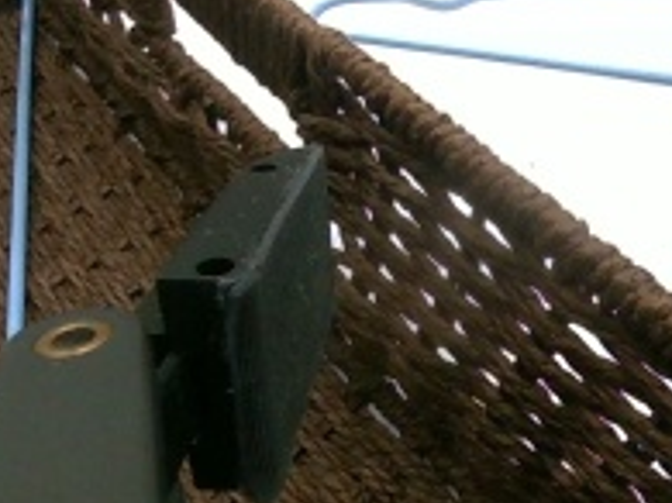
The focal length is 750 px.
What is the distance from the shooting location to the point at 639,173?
306 millimetres

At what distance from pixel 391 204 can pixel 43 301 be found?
137 millimetres

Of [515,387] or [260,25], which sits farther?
[260,25]

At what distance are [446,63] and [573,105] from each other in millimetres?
63

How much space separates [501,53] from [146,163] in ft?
0.56

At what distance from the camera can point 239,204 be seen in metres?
0.10

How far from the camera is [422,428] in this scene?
0.741ft

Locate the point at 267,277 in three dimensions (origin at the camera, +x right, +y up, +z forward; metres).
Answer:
(-0.007, -0.003, 0.085)

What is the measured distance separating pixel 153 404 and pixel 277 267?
0.92 inches

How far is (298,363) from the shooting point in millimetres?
97

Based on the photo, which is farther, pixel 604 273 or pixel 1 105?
pixel 1 105

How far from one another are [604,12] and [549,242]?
0.29 metres

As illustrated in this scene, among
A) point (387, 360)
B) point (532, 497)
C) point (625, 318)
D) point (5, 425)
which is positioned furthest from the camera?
point (387, 360)

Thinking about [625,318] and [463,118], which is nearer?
[625,318]

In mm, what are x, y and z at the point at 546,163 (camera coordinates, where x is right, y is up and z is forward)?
(90, 38, 310)

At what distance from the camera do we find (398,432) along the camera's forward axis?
23.3cm

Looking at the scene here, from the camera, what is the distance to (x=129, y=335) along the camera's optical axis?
0.08 m

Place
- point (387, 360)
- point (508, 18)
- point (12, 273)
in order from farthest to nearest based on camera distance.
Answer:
point (508, 18) → point (12, 273) → point (387, 360)

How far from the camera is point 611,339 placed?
13.6 cm

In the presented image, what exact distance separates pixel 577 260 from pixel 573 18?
0.924 feet

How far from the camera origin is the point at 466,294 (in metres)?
0.17

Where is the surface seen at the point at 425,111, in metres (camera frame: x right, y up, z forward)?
(0.019, 0.030, 0.159)

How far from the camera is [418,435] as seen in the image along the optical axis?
0.745 feet
